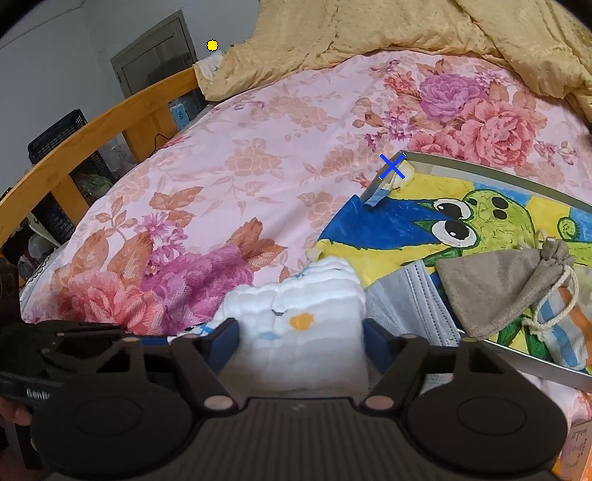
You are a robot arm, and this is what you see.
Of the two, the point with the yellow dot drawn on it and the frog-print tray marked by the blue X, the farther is the point with the yellow dot drawn on it.
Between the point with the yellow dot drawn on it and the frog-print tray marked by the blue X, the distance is 125.8 cm.
